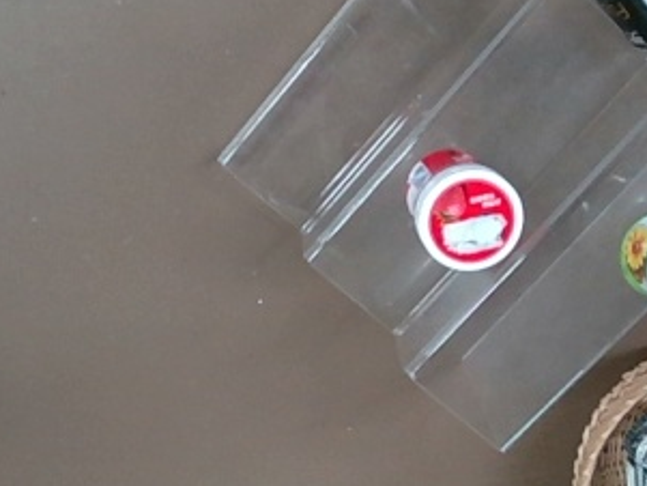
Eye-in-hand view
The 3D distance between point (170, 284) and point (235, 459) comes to 6 inches.
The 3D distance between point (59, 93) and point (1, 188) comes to 3 inches.
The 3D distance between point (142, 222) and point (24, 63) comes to 5 inches.
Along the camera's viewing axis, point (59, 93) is 22 inches out.
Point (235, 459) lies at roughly 25 inches from the camera.
